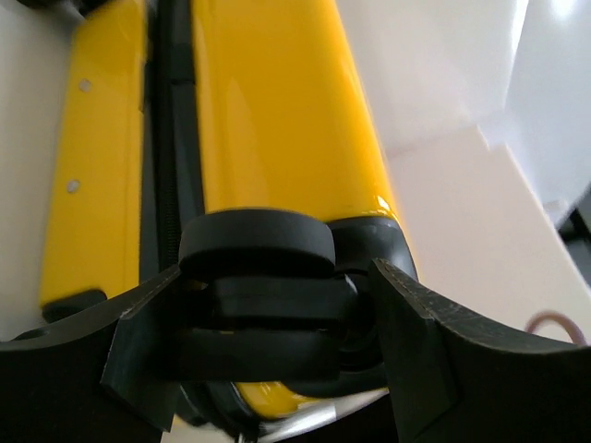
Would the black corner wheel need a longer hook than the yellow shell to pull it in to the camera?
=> no
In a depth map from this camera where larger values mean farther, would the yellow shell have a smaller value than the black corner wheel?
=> no
